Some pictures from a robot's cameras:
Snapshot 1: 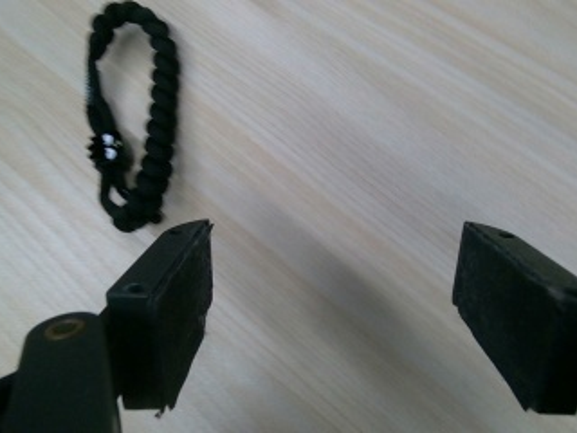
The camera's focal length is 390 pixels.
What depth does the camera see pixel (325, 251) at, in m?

0.141

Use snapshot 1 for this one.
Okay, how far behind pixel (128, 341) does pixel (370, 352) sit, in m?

0.066

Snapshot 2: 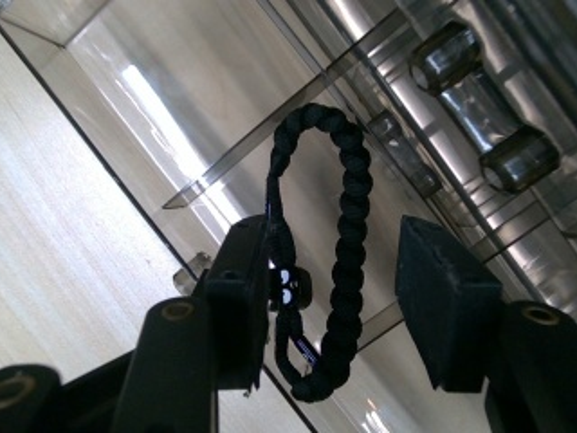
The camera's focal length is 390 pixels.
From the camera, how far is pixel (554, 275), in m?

0.157

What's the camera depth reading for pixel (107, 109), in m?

0.175

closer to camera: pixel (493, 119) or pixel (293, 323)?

pixel (493, 119)

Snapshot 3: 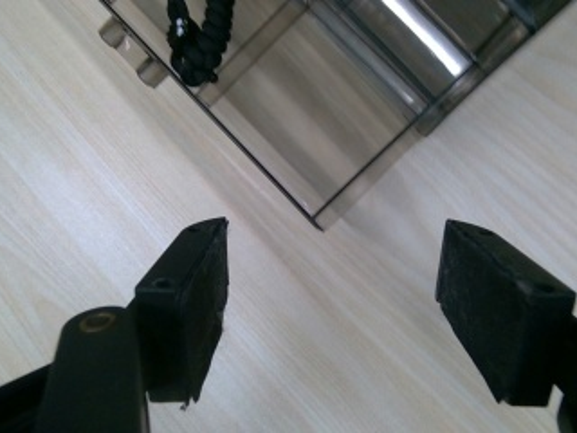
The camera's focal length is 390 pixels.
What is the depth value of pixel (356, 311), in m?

0.205

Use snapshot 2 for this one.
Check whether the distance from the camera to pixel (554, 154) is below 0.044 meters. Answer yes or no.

no

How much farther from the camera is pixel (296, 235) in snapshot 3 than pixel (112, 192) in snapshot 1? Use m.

0.061

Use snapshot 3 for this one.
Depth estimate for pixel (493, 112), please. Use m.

0.208

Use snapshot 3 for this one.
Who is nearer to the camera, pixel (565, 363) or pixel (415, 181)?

pixel (565, 363)

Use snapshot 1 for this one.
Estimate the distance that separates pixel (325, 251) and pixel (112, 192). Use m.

0.082

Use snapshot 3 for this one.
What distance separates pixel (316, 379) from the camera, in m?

0.203

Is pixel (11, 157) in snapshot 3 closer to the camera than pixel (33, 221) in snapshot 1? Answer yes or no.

no

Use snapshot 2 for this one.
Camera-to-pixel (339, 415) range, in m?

0.171

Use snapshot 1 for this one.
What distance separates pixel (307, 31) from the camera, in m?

0.156

